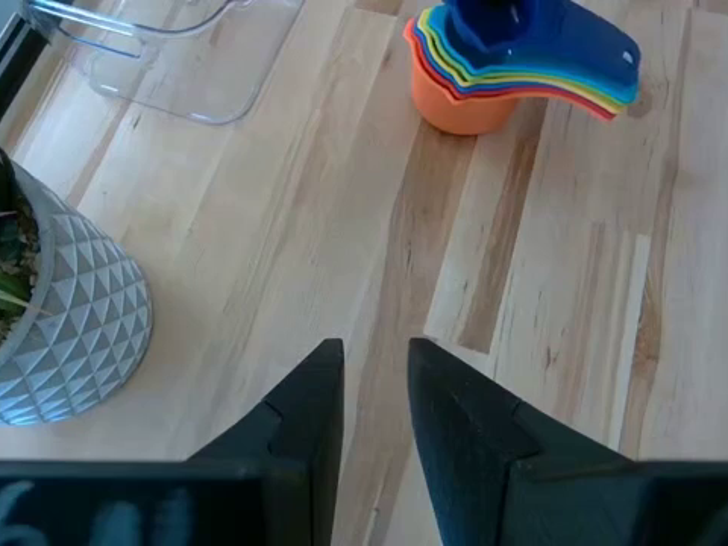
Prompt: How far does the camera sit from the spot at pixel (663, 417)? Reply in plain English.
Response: Roughly 313 mm.

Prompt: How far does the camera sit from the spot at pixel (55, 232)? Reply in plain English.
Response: Roughly 215 mm.

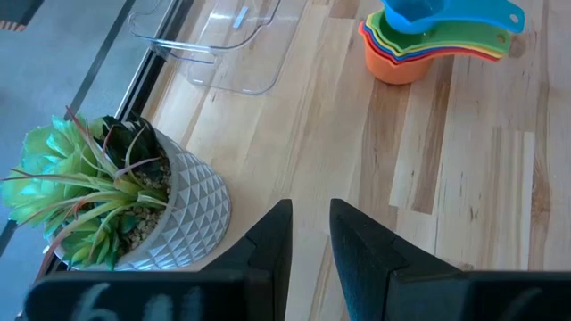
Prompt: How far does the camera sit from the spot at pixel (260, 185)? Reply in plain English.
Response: Roughly 353 mm.

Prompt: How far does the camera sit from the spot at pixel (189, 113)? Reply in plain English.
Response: Roughly 411 mm.

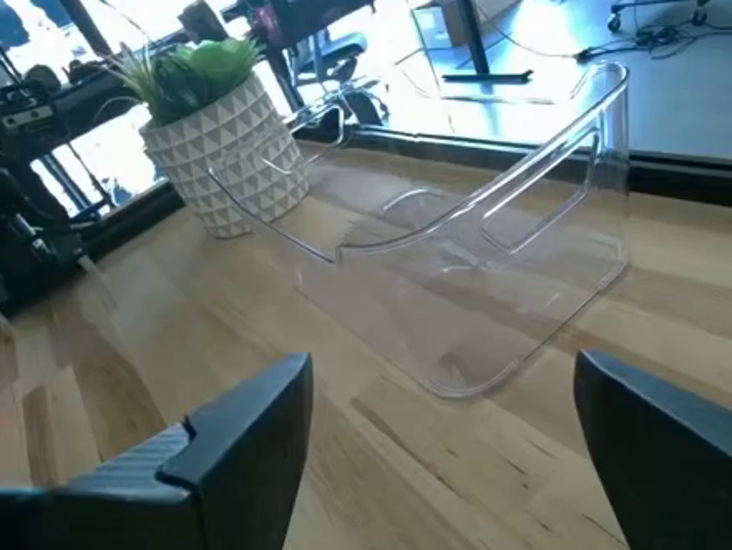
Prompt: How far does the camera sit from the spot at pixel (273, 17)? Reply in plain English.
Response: Roughly 2311 mm.

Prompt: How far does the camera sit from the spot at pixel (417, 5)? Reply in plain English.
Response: Roughly 3998 mm.

